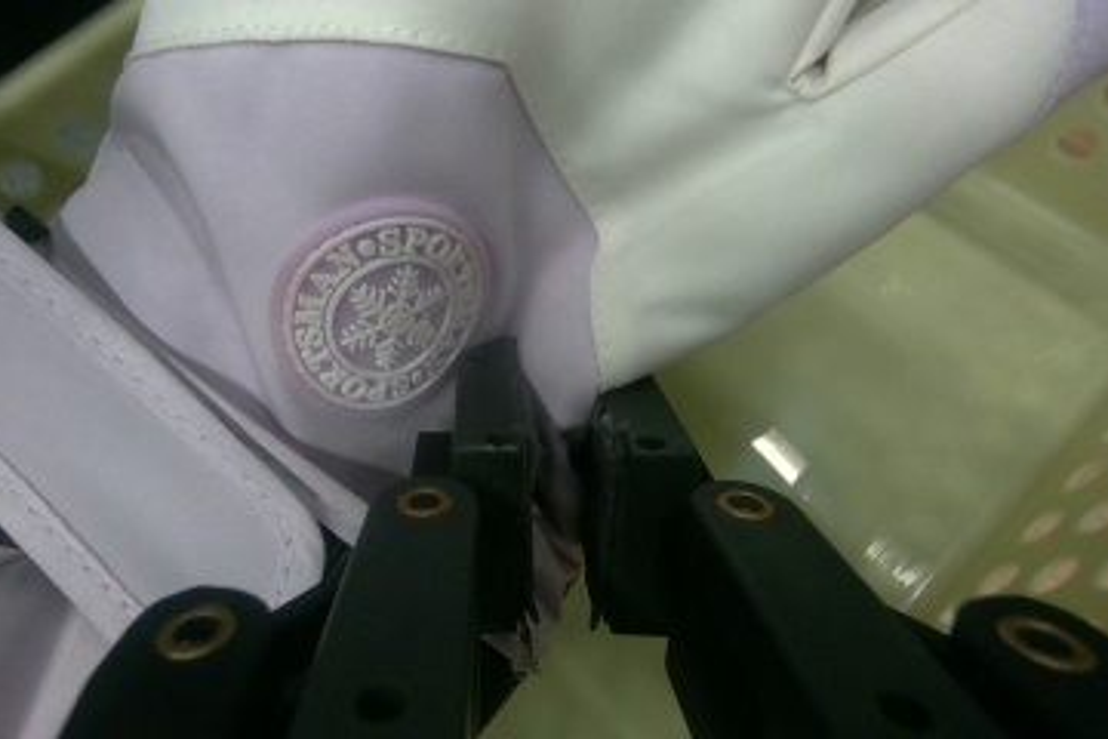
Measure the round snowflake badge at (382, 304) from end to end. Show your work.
Physical size ~ 2.7 cm
Edges: (320, 392), (442, 222)
Apparent size = sqrt((442 - 320)**2 + (392 - 222)**2) = 209 px
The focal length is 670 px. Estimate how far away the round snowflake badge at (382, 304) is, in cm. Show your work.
Distance from the camera = focal length * physical size / apparent size = 670 * 2.7 / 209 = 8.7 cm
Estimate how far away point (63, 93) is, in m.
0.142
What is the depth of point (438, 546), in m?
0.063
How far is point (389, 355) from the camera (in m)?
0.086
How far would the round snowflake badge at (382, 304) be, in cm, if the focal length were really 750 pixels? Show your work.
Distance from the camera = focal length * physical size / apparent size = 750 * 2.7 / 209 = 9.7 cm
